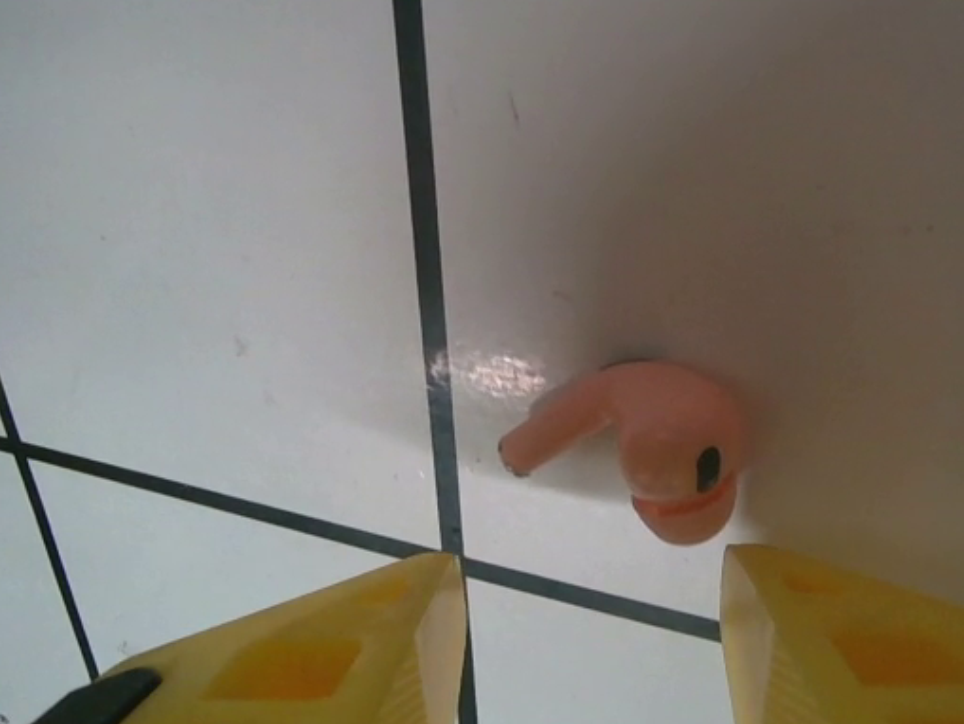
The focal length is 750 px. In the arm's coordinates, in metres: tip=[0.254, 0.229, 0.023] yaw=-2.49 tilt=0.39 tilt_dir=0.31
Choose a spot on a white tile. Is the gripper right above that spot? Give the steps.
White tile: at (877, 135)
Where the gripper would land: (621, 530)
Error right in the picture ≈ 0.028 m
Error up in the picture ≈ 0.054 m
Picture right, in the arm's axes = (cos(yaw), sin(yaw)) = (cos(-2.49), sin(-2.49)) = (-0.795, -0.606)
Picture up, in the arm's axes = (-sin(yaw), cos(yaw)) = (0.606, -0.795)
Move = error right × picture right + error up × picture up = 0.028 × (-0.795, -0.606) + 0.054 × (0.606, -0.795) = (0.010, -0.060) m
Goal = tip + move = (0.254, 0.229) + (0.010, -0.060) = (0.264, 0.169) m
Length of the move = √(0.010² + (-0.060)²) = 0.061 m
Lined up (within 0.02 m)? 0.061 ≥ 0.02, so no
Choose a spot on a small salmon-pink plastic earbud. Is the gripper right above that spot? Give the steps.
Small salmon-pink plastic earbud: at (660, 442)
Where the gripper would land: (621, 530)
Error right in the picture ≈ 0.009 m
Error up in the picture ≈ 0.021 m
Picture right, in the arm's axes = (cos(yaw), sin(yaw)) = (cos(-2.49), sin(-2.49)) = (-0.795, -0.606)
Picture up, in the arm's axes = (-sin(yaw), cos(yaw)) = (0.606, -0.795)
Move = error right × picture right + error up × picture up = 0.009 × (-0.795, -0.606) + 0.021 × (0.606, -0.795) = (0.006, -0.022) m
Goal = tip + move = (0.254, 0.229) + (0.006, -0.022) = (0.260, 0.207) m
Length of the move = √(0.006² + (-0.022)²) = 0.023 m
Lined up (within 0.02 m)? 0.023 ≥ 0.02, so no
